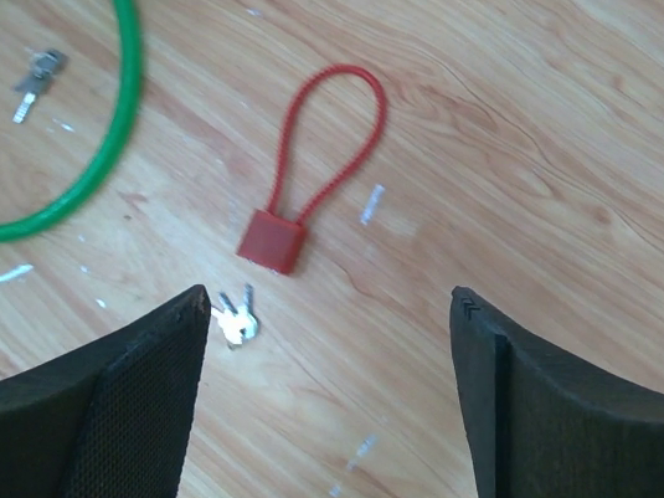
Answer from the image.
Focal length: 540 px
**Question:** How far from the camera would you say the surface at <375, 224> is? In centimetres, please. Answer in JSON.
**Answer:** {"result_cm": 32.8}

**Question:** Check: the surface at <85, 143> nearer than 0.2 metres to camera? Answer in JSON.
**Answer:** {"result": false}

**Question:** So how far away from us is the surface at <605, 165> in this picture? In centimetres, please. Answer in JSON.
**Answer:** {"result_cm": 30.7}

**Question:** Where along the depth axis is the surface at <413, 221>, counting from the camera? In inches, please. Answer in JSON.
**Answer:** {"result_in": 12.7}

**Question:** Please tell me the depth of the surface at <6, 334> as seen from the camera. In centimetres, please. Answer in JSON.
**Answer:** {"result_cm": 36.3}

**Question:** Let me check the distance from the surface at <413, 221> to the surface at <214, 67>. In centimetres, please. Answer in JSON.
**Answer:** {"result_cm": 17.1}

